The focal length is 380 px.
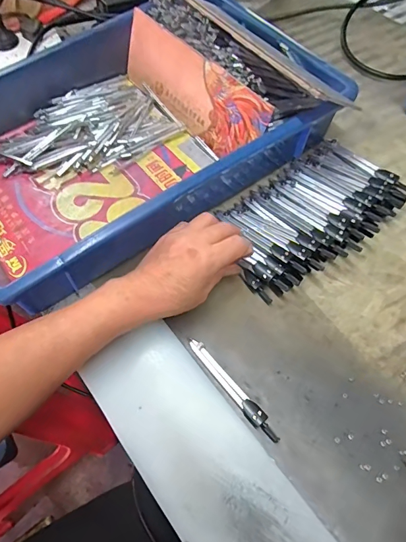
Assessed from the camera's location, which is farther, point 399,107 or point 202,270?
point 399,107

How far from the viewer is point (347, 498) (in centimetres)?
30.1

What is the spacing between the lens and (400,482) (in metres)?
0.31

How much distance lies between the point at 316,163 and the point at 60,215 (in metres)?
0.30

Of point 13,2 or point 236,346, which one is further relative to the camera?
point 13,2

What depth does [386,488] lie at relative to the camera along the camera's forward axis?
0.31m

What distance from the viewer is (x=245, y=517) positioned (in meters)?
0.28

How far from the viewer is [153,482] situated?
29.3cm

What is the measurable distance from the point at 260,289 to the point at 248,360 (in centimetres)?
7.3

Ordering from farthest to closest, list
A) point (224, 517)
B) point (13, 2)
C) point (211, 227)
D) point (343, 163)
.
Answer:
point (13, 2)
point (343, 163)
point (211, 227)
point (224, 517)

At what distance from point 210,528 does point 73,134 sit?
44.6 centimetres

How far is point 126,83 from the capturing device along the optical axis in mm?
532

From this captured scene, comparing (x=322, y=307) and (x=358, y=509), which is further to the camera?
(x=322, y=307)

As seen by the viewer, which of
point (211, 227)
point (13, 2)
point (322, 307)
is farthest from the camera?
point (13, 2)

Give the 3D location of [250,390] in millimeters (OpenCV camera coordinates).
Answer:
(42, 108, 341)

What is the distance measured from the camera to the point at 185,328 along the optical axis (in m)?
0.36

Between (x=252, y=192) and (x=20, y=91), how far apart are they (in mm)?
314

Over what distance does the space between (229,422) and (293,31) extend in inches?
21.80

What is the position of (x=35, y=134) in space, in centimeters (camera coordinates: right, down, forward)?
(-21.0, -16.9, 47.2)

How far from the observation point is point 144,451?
0.30m

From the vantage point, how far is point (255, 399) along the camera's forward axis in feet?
1.10

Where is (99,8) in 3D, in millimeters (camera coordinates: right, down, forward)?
(-149, -373, 559)

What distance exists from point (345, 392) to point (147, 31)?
460 mm
